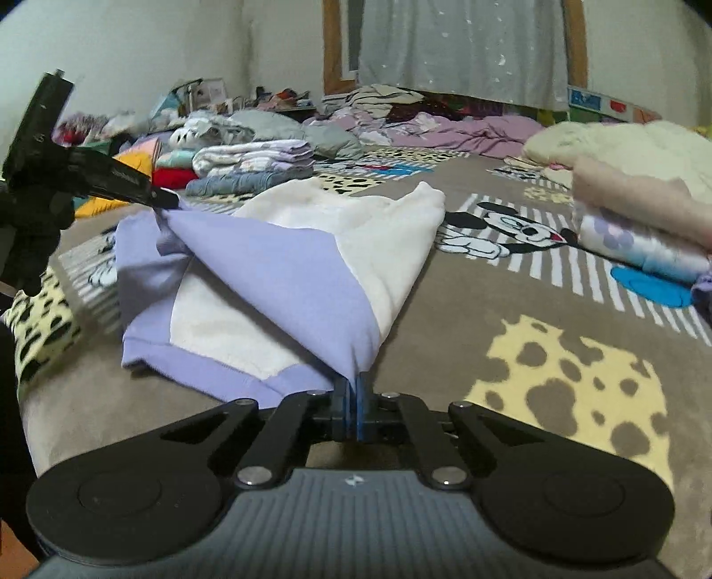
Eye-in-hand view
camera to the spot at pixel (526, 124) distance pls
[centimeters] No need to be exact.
around 115 centimeters
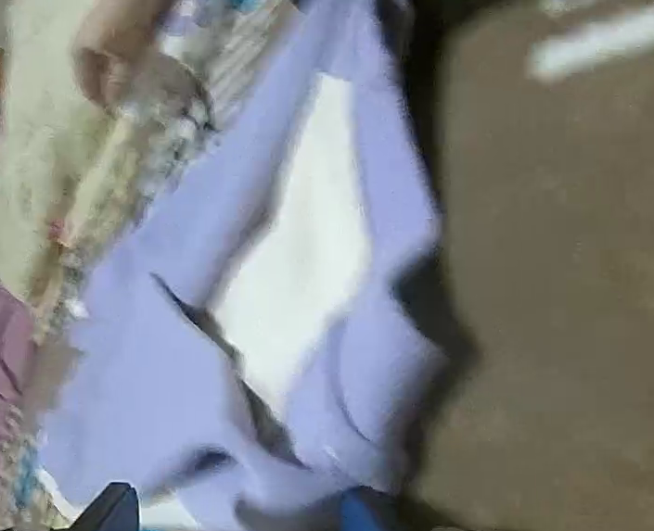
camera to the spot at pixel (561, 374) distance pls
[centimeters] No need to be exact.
around 12 centimeters
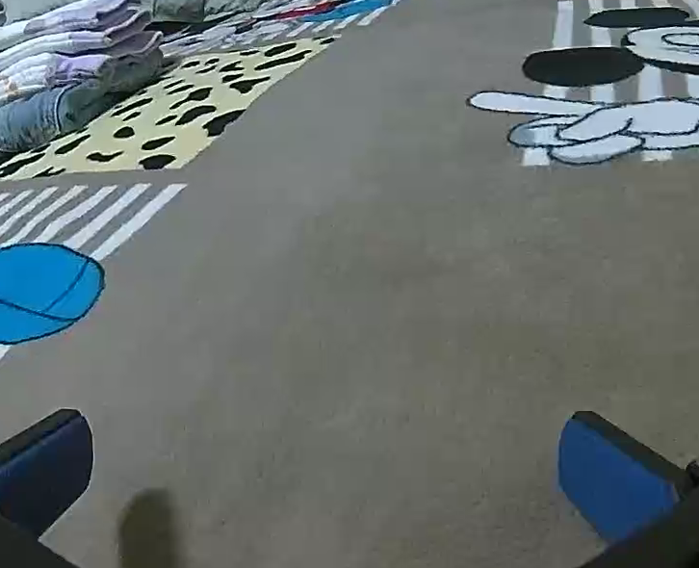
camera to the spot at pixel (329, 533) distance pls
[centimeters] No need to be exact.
around 14 centimeters
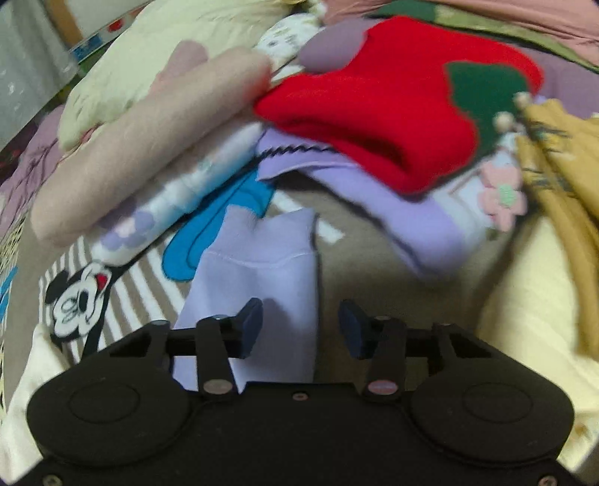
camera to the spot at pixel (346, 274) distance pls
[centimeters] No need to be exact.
around 17 centimeters
